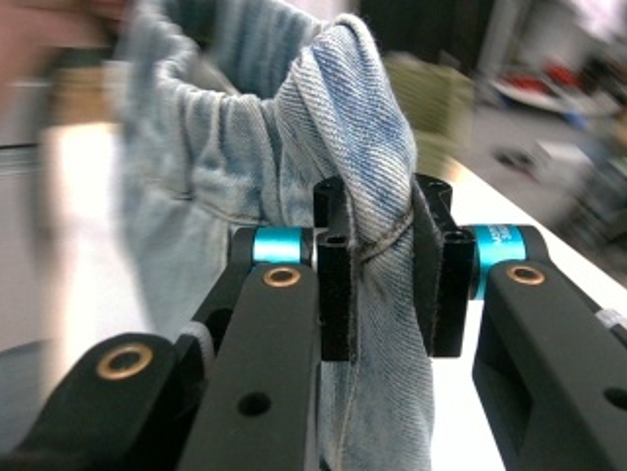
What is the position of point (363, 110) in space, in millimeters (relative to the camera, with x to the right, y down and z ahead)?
(14, -34, 114)

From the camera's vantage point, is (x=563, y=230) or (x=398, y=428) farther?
(x=563, y=230)

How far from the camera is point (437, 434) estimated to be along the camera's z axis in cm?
32.3

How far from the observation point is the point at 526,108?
2.76m

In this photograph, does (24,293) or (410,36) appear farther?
(410,36)

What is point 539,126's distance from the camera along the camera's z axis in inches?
99.33

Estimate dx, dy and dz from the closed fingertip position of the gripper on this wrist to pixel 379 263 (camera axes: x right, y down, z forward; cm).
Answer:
(0.0, 0.1, -0.1)

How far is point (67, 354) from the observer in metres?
0.37

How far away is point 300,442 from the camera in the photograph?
0.153ft

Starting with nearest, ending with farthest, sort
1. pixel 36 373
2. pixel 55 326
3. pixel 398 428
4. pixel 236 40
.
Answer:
pixel 398 428, pixel 236 40, pixel 55 326, pixel 36 373

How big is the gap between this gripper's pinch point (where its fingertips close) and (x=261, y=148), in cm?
6.4

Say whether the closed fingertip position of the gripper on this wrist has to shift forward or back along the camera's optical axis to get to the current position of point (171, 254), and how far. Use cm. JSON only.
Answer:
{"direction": "forward", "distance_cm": 5.8}

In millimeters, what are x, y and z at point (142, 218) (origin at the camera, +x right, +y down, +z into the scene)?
(-67, -7, 173)

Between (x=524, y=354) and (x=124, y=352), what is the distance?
0.189 feet

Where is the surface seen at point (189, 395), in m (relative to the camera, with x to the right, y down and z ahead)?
(-0.018, 0.023, 0.063)

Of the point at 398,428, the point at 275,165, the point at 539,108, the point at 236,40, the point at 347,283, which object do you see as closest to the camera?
the point at 347,283

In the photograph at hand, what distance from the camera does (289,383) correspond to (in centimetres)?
5.4

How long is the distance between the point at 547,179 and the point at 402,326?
2.16m

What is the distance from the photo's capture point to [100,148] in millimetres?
634

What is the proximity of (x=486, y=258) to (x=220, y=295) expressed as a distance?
0.05m

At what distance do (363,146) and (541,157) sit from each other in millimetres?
2174

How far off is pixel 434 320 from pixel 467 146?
235.7 cm

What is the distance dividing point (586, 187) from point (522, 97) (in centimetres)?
140.8

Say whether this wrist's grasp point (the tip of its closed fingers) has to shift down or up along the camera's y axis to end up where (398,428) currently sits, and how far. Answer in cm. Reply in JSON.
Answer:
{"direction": "down", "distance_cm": 4.9}

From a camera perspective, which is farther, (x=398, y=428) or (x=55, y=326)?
(x=55, y=326)

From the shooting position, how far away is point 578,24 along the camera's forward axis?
283.1 cm

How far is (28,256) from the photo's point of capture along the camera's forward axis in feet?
4.99
